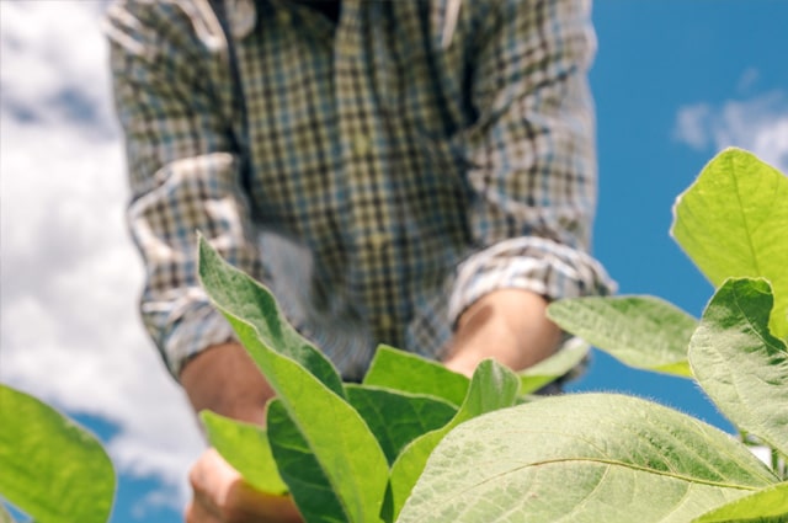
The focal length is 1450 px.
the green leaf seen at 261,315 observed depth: 58 centimetres
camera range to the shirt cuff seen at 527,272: 127 centimetres
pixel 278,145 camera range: 152 centimetres
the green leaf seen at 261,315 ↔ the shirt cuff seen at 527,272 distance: 71 centimetres
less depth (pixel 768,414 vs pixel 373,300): pixel 768,414
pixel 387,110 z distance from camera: 152 centimetres
